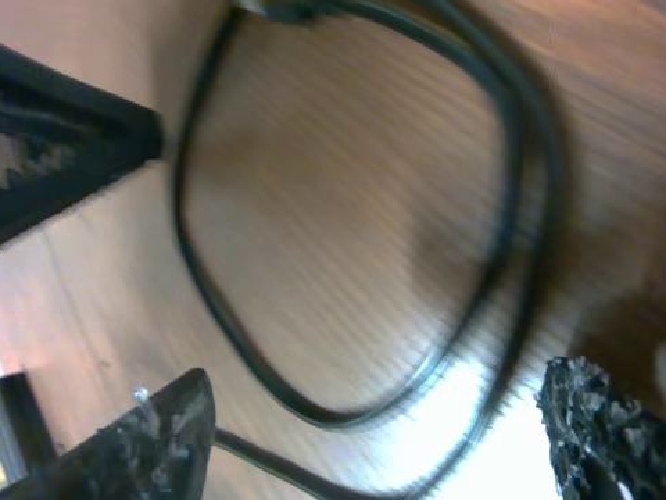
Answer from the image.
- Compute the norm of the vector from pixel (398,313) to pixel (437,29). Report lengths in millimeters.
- The distance is about 76 mm.
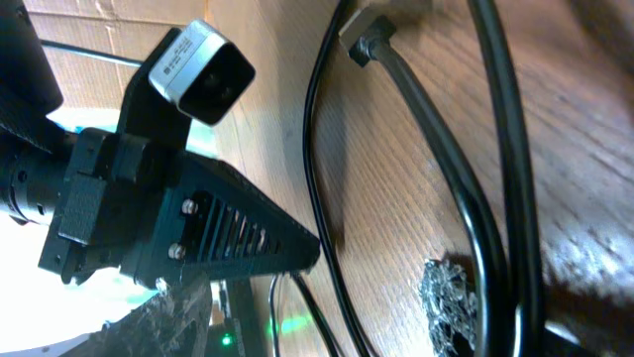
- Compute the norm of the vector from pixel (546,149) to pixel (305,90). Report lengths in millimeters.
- The distance is about 130 mm.
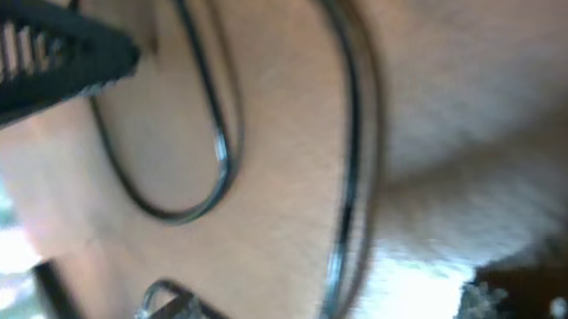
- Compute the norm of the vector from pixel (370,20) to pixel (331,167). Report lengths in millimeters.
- The distance is about 40 mm.
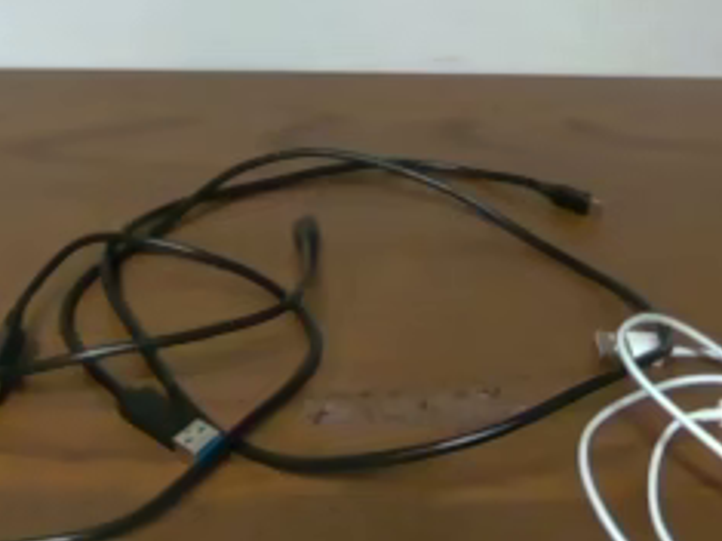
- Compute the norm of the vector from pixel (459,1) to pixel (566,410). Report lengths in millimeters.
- The distance is about 311 mm.
